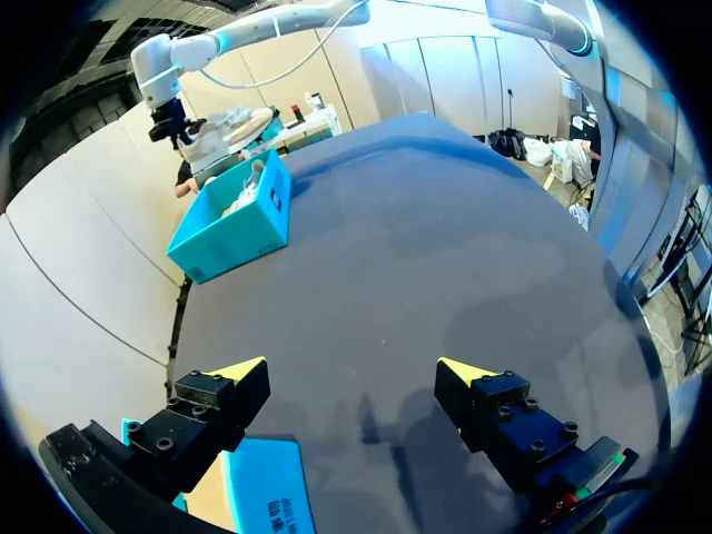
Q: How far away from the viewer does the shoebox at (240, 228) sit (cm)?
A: roughly 46.3 cm
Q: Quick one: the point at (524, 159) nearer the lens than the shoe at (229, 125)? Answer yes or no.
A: no
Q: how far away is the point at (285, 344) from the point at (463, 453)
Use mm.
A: roughly 319 mm
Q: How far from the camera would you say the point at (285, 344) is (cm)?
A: roughly 37.3 cm
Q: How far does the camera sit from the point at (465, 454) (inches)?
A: roughly 7.8 in
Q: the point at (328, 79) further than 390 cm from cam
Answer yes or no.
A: no
